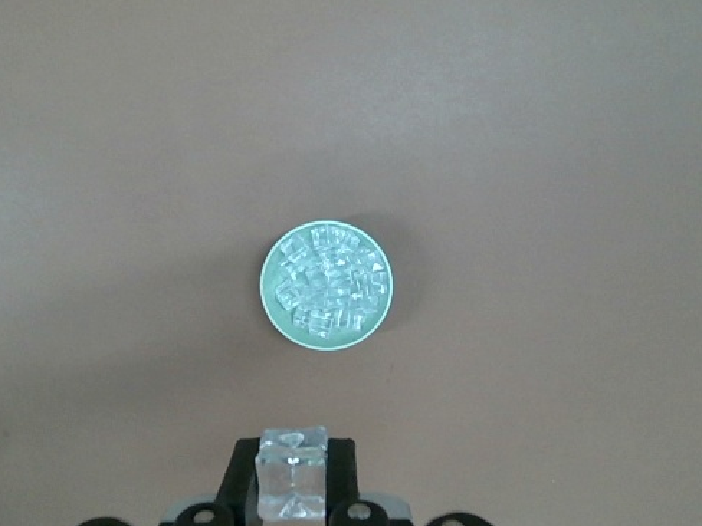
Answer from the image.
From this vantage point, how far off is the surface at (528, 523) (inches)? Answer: around 26.5 inches
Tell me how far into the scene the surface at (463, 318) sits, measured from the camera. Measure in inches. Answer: around 24.6 inches
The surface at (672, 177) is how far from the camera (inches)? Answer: around 23.7 inches
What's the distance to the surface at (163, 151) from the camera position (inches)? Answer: around 23.1 inches
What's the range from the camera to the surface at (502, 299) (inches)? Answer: around 24.5 inches
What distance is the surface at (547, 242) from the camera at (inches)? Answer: around 24.1 inches
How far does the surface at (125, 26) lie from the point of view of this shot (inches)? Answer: around 22.2 inches
